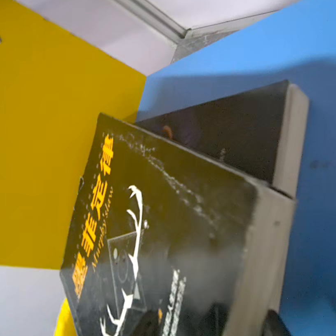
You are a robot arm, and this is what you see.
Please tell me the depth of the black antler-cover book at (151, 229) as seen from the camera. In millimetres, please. 124 millimetres from the camera.
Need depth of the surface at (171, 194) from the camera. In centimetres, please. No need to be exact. Roughly 12 centimetres from the viewpoint.
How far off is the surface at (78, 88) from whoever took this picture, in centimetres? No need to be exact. Approximately 28 centimetres.
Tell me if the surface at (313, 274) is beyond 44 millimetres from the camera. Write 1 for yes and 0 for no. 1
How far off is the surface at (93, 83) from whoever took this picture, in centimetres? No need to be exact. 29 centimetres, roughly.
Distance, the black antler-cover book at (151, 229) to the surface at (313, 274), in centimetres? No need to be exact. My estimate is 7 centimetres.
